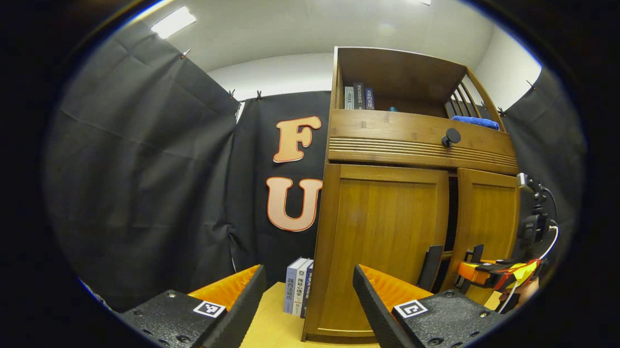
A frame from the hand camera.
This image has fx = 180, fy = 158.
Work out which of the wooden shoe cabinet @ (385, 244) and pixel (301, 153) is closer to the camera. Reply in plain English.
That's the wooden shoe cabinet @ (385, 244).
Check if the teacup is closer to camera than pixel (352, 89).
I can't tell, because I don't see any teacup.
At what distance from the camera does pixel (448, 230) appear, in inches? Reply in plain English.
It's 11.4 inches away.
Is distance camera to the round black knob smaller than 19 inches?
yes
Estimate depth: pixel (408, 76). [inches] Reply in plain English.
Maybe 22.8 inches.
